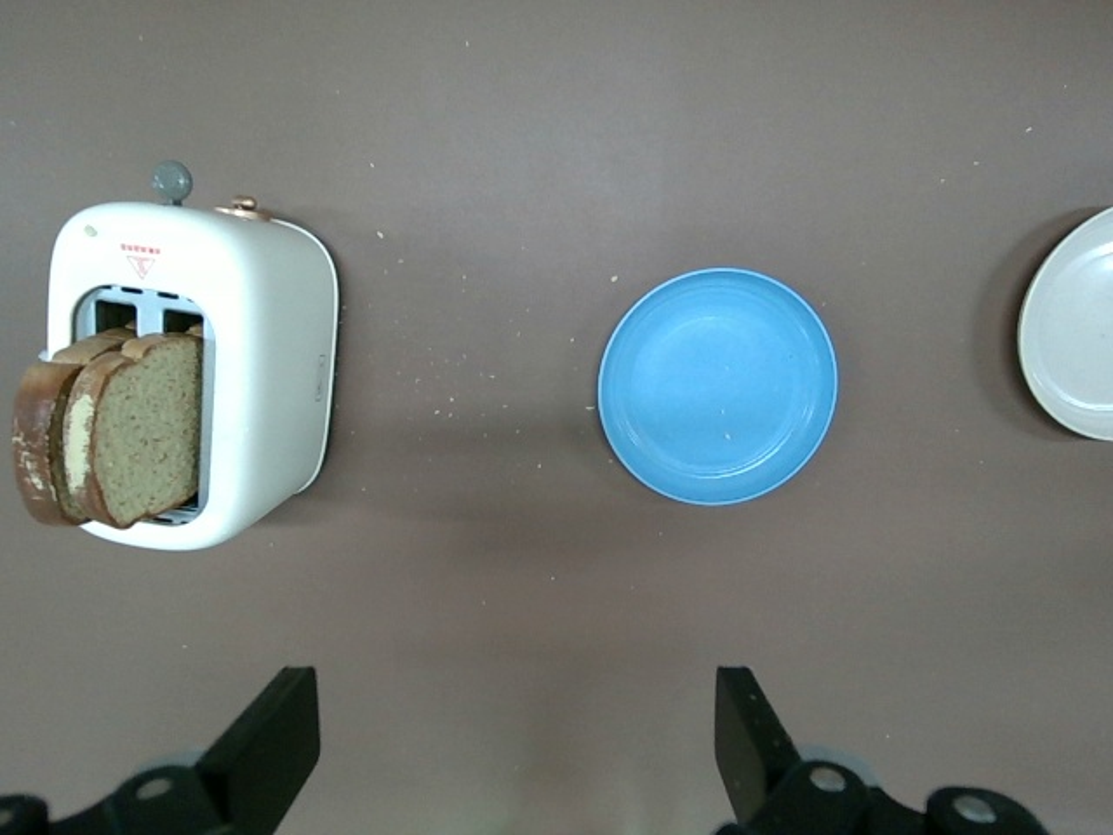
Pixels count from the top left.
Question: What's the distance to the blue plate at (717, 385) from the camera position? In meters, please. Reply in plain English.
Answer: The blue plate at (717, 385) has a depth from the camera of 0.576 meters.

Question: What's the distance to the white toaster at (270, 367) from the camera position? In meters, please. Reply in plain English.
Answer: The white toaster at (270, 367) has a depth from the camera of 0.447 meters.

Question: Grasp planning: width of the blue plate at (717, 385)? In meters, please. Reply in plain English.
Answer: The real-world width of the blue plate at (717, 385) is close to 0.202 meters.

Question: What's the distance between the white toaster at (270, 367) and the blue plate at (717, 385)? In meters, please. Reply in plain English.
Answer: Measured in 3D, the distance from the white toaster at (270, 367) to the blue plate at (717, 385) is 0.351 meters.

